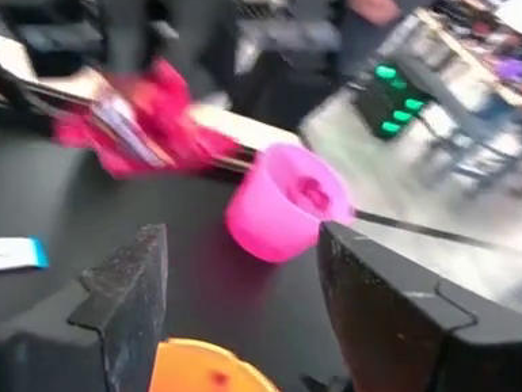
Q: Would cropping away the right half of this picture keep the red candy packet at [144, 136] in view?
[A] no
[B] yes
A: [B]
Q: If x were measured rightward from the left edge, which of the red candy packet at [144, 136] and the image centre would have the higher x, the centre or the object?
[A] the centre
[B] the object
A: [A]
